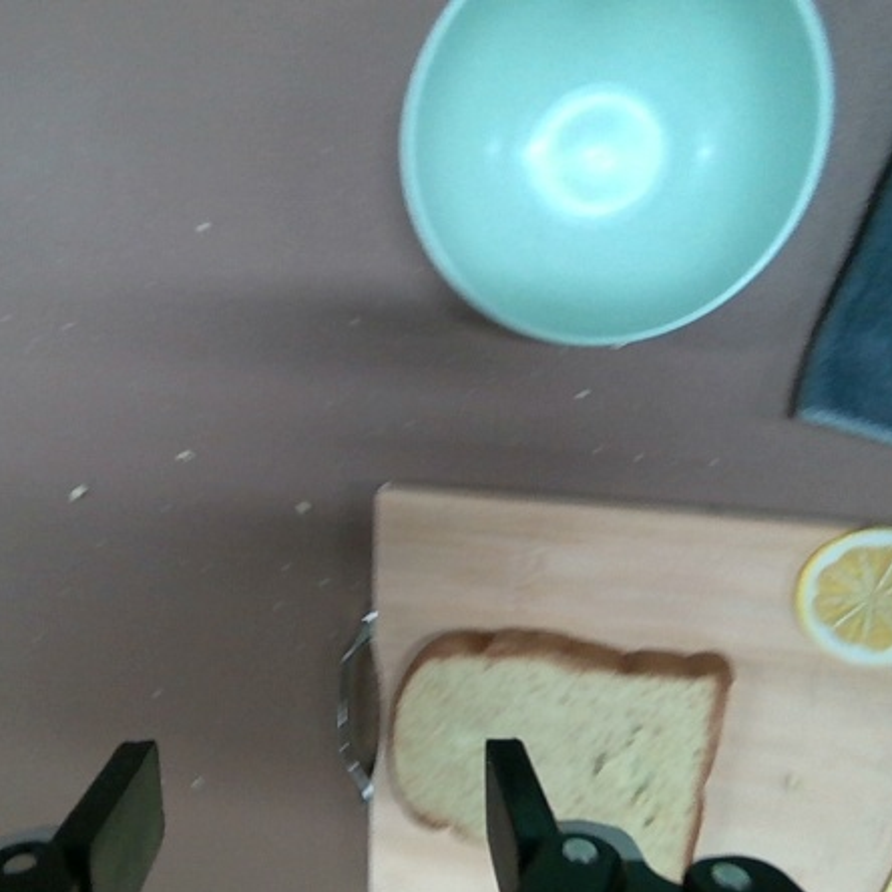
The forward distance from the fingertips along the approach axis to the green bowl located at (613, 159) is 145 mm.
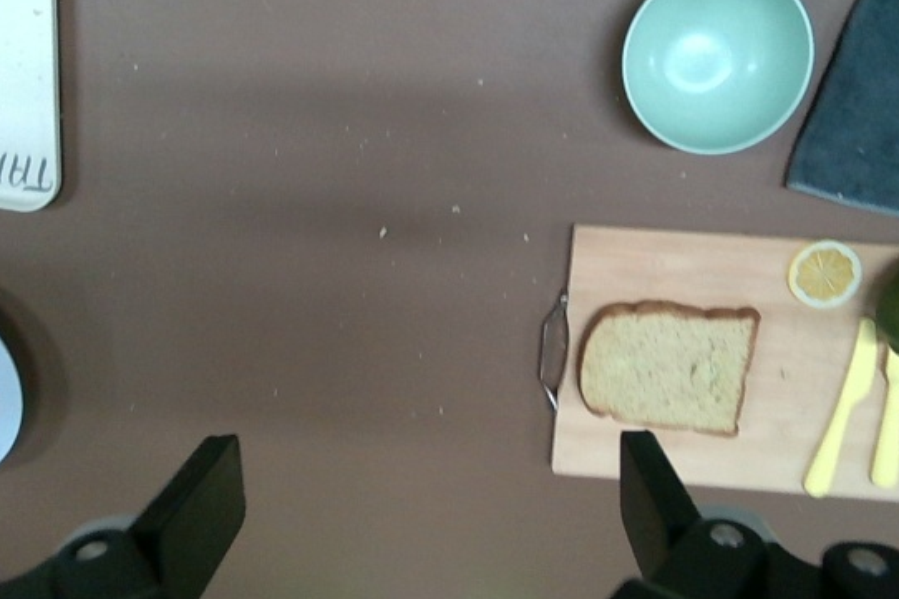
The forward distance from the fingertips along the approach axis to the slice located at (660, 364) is 365 mm.
